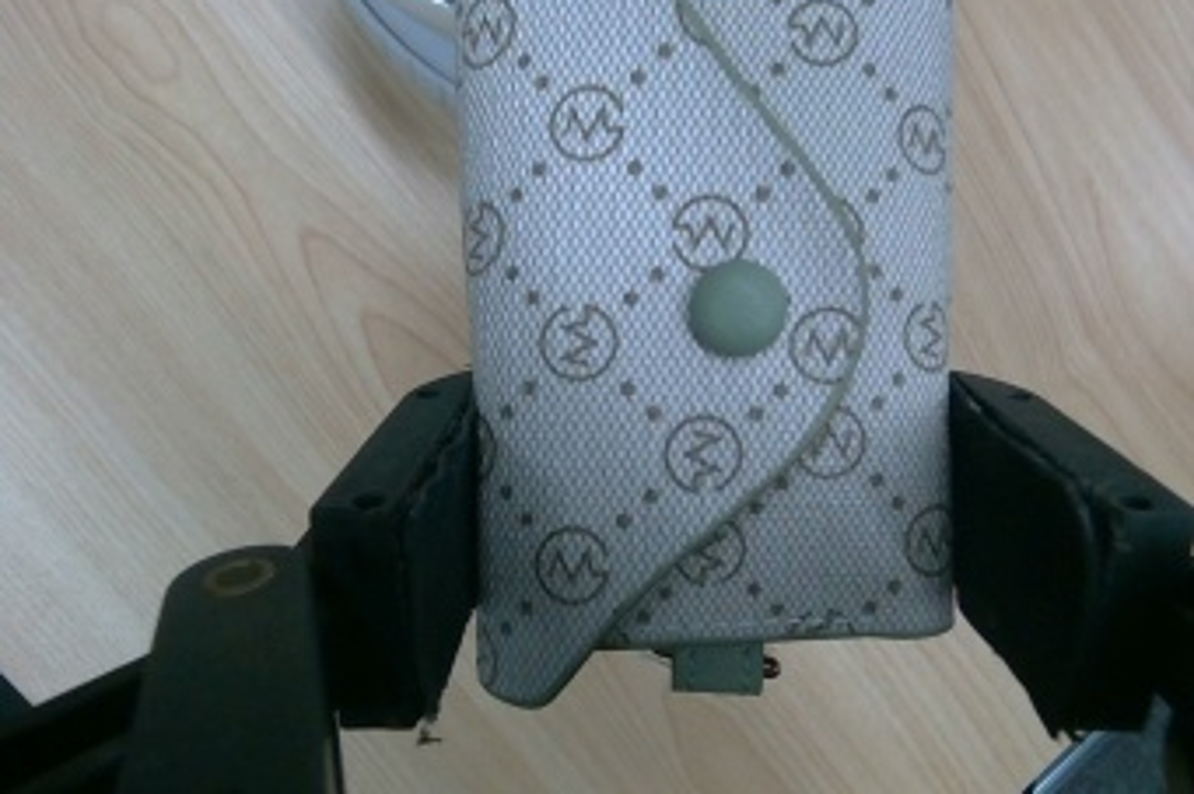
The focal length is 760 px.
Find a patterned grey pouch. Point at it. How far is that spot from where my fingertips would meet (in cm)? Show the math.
Where the fingertips would meet: pixel (709, 432), depth ≈ 11.2 cm
Patterned grey pouch: pixel (705, 306), depth ≈ 8.3 cm
Forward = object depth - fingertip depth = 8.3 - 11.2 = -2.9 cm
Right of the fingertips ≈ -0.3 cm
Down from the fingertips ≈ -1.6 cm
Straight-line distance = sqrt(forward^2 + right^2 + down^2) = sqrt((-2.9)^2 + (-0.3)^2 + (-1.6)^2) = 3.3 cm
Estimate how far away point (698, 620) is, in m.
0.086
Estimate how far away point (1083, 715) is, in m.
0.071
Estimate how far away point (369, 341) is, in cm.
21.9
